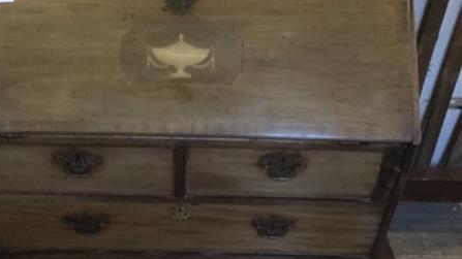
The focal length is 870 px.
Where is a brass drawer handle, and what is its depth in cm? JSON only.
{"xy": [282, 164], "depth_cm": 179.9}
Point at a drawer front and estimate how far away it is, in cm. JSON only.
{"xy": [181, 228], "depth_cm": 195.6}
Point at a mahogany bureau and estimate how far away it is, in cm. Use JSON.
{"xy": [180, 128], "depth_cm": 174.3}
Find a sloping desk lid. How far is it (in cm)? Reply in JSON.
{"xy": [193, 58], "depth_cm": 177.6}
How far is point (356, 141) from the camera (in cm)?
174.3
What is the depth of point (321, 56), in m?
1.778
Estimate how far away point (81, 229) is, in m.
1.950
